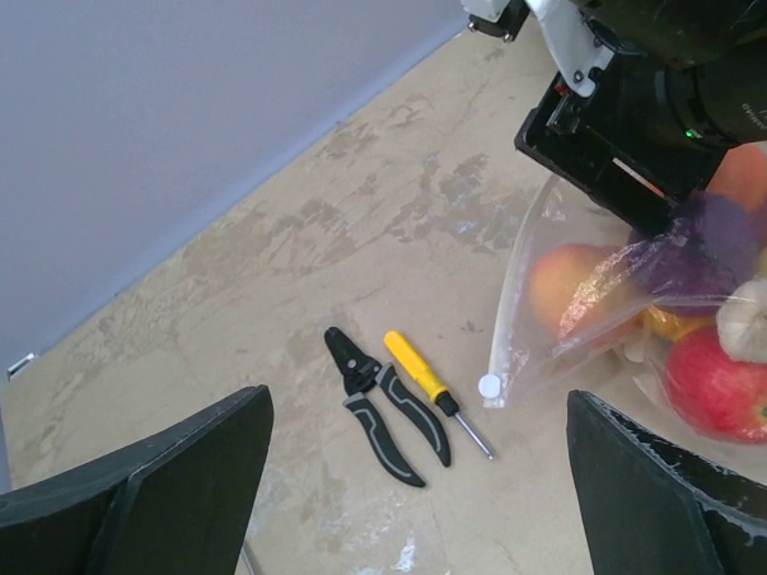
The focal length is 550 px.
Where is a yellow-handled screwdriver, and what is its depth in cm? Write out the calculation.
Pixel: (405, 355)
Edges: (388, 334), (492, 457)
Size in pixels = √((492 - 388)² + (457 - 334)²) = 161 px
True size ≈ 14.0 cm
Distance from the camera = focal length × true size / size in pixels = 550 × 14.0 / 161 = 47.8 cm
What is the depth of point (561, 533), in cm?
38.7
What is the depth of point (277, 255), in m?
0.60
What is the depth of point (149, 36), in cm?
52.0
